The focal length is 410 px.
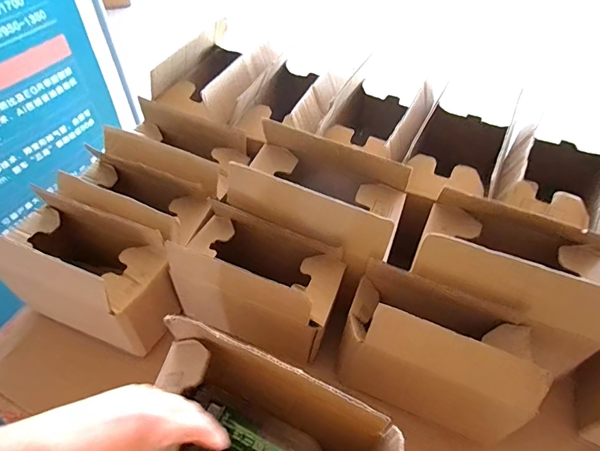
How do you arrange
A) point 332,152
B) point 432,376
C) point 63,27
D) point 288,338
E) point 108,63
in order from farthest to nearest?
point 108,63, point 63,27, point 332,152, point 288,338, point 432,376

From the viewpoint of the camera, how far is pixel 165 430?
0.897 feet

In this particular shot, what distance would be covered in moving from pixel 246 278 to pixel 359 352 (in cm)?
15.8

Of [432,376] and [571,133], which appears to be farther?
[571,133]

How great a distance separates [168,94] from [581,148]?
2.124 ft

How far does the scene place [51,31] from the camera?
749 mm

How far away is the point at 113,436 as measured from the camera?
25.8 centimetres

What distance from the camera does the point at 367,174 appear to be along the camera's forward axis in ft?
1.89

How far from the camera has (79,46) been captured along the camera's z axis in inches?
31.48

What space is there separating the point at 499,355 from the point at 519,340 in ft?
0.24

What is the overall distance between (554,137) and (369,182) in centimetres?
30.6

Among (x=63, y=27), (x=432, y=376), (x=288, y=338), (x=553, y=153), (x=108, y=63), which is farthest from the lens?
(x=108, y=63)

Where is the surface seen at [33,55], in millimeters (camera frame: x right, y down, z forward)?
(-481, -306, 742)

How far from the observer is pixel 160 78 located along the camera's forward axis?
2.129 feet

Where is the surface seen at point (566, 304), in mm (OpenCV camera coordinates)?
(288, 85, 435)

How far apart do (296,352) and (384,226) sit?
209mm

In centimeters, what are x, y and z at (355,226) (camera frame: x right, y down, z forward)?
(6.6, 0.2, 48.9)

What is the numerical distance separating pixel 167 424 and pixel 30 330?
0.40 meters

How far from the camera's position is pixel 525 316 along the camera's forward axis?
0.45 m

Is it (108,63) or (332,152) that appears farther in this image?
(108,63)

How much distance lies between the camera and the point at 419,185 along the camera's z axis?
57.9 centimetres

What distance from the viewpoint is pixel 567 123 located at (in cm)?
61.4

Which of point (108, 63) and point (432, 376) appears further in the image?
point (108, 63)
